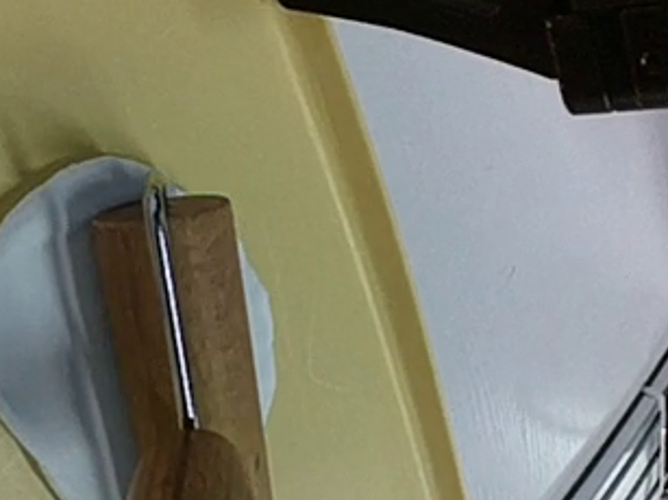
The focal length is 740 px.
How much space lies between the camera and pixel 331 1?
178 millimetres

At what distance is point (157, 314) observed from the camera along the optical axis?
5.45 inches

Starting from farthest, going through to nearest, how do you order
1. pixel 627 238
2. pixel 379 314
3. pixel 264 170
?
pixel 627 238 → pixel 379 314 → pixel 264 170

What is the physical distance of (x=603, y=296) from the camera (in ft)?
1.20

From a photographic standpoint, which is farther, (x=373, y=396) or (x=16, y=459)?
(x=373, y=396)

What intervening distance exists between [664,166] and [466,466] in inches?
8.95

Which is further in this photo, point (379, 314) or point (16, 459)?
point (379, 314)

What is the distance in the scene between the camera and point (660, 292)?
1.407 feet

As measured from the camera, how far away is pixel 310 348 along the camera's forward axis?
21.7 cm

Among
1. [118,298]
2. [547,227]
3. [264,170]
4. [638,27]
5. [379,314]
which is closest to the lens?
[638,27]

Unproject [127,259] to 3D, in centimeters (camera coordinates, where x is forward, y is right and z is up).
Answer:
(14.3, -4.1, -0.2)

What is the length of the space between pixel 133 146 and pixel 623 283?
0.30m

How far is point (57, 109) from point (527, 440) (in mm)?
259

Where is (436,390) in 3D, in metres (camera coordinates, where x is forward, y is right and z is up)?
(0.251, 0.036, -0.047)

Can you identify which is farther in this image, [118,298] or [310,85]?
[310,85]

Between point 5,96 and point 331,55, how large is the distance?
3.57 inches

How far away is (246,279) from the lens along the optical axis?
0.627 feet

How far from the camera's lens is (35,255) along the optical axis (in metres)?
0.15

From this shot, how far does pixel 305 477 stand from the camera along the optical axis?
8.79 inches

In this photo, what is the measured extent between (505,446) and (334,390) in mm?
125

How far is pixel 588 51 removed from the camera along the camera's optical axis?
124mm

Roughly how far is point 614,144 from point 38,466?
30.5 cm

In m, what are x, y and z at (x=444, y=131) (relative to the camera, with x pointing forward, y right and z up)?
(0.253, 0.039, 0.041)
